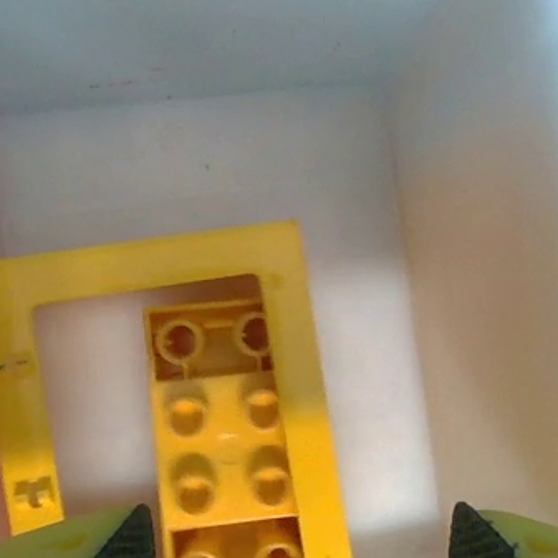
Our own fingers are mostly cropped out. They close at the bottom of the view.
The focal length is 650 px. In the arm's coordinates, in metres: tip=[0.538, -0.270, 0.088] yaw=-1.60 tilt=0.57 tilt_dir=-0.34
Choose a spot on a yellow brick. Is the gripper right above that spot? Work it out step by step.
Yellow brick: at (221, 456)
Going straight down, the gripper lands at: (269, 488)
Offset right in the image ≈ -0.010 m
Offset up in the image ≈ 0.007 m
Image right, in the arm's axes = (cos(yaw), sin(yaw)) = (cos(-1.60), sin(-1.60)) = (-0.029, -1.000)
Image up, in the arm's axes = (-sin(yaw), cos(yaw)) = (1.000, -0.029)
Move = offset right × image right + offset up × image up = -0.010 × (-0.029, -1.000) + 0.007 × (1.000, -0.029) = (0.007, 0.010) m
Target = tip + move = (0.538, -0.270) + (0.007, 0.010) = (0.545, -0.260) m
Distance to move = √(0.007² + 0.010²) = 0.012 m
Lined up (within 0.02 m)? 0.012 < 0.02, so yes
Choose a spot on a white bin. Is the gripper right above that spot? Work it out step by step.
White bin: at (494, 242)
Going straight down, the gripper lands at: (269, 488)
Offset right in the image ≈ 0.039 m
Offset up in the image ≈ 0.047 m
Image right, in the arm's axes = (cos(yaw), sin(yaw)) = (cos(-1.60), sin(-1.60)) = (-0.029, -1.000)
Image up, in the arm's axes = (-sin(yaw), cos(yaw)) = (1.000, -0.029)
Move = offset right × image right + offset up × image up = 0.039 × (-0.029, -1.000) + 0.047 × (1.000, -0.029) = (0.046, -0.040) m
Target = tip + move = (0.538, -0.270) + (0.046, -0.040) = (0.584, -0.310) m
Distance to move = √(0.046² + (-0.040)²) = 0.061 m
Lined up (within 0.02 m)? 0.061 ≥ 0.02, so no
